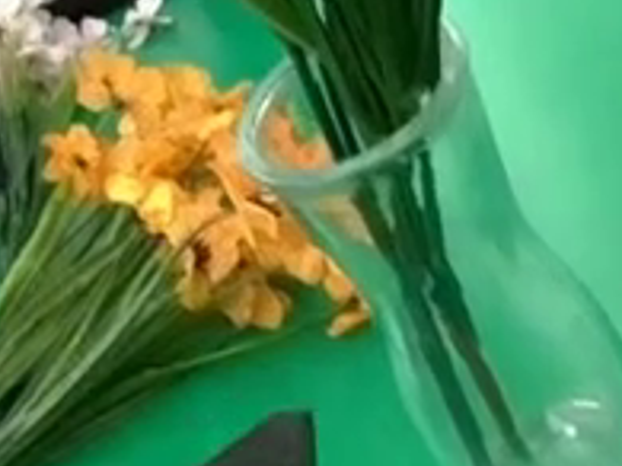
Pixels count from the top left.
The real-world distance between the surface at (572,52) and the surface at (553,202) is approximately 8.2 cm.
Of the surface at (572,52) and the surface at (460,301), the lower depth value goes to the surface at (460,301).
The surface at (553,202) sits 34.9 cm from the camera.
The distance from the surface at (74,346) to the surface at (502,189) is 21.5 cm.
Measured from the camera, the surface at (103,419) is 37.1 cm away.
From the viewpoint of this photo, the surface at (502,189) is 20.2 cm away.
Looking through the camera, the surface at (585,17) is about 41.1 cm away.
